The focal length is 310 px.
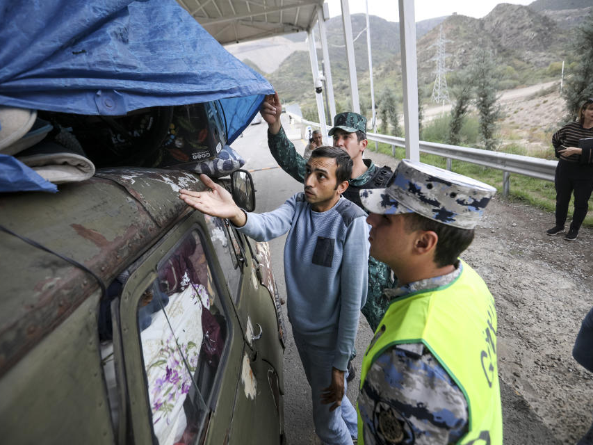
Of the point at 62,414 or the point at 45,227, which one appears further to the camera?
the point at 45,227

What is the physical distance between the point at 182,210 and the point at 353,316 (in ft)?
3.35

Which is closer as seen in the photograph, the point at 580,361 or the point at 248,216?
the point at 248,216

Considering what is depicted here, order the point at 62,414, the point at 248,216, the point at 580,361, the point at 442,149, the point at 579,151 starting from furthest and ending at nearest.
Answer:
the point at 442,149, the point at 579,151, the point at 580,361, the point at 248,216, the point at 62,414

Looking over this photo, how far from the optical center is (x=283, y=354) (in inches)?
123

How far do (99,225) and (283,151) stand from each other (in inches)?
81.4

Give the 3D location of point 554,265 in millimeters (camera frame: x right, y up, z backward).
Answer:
(3054, -516, -3710)

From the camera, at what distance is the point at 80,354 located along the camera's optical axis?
0.62 metres

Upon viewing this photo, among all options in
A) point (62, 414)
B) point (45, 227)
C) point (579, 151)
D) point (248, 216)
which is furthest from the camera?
point (579, 151)

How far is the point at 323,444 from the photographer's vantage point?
2.27m

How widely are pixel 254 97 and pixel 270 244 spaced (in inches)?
139

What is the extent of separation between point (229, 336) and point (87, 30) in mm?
1301

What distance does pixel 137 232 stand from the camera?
957 millimetres

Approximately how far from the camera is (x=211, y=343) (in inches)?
50.0

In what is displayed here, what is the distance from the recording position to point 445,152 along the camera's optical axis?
7.26m

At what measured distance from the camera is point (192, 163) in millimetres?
1985

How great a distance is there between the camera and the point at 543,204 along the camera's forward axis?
17.1ft

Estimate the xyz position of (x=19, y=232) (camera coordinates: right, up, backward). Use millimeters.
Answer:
(-629, -23, -683)

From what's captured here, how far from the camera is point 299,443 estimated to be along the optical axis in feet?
7.48

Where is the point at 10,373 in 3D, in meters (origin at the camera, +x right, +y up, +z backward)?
(-0.45, -0.24, -0.48)

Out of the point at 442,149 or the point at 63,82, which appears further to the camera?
the point at 442,149

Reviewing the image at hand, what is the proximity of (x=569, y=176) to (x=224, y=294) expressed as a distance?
4.79 meters

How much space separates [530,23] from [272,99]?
88178 mm
